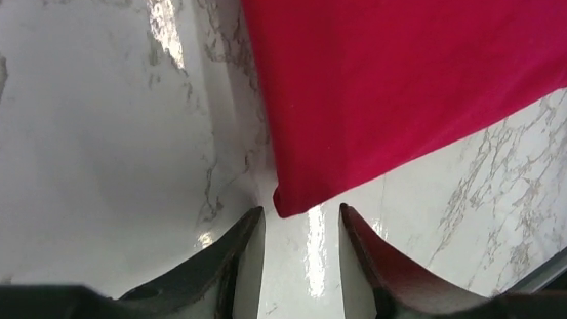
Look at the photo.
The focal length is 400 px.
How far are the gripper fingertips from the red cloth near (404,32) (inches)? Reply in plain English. It's 2.9 inches.
